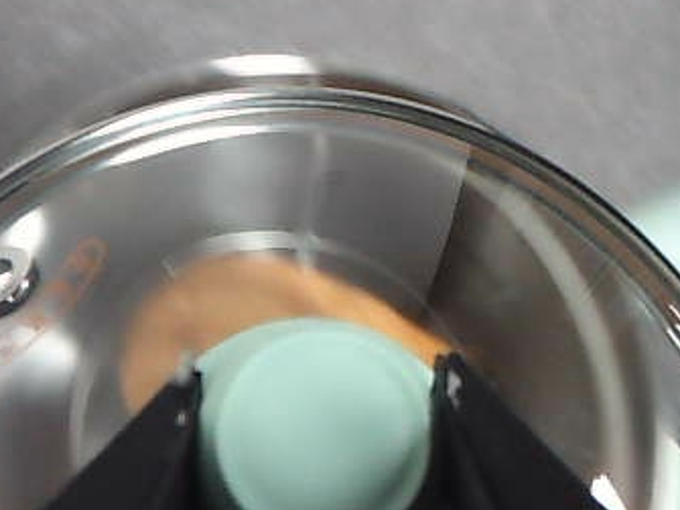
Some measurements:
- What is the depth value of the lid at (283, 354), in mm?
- Around 112 mm
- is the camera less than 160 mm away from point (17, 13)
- Nope
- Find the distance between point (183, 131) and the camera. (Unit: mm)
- Around 175 mm
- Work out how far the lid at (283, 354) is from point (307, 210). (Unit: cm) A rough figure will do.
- Around 8 cm
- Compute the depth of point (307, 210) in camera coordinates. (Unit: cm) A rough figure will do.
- Around 19 cm
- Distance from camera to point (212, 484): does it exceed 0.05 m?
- Yep
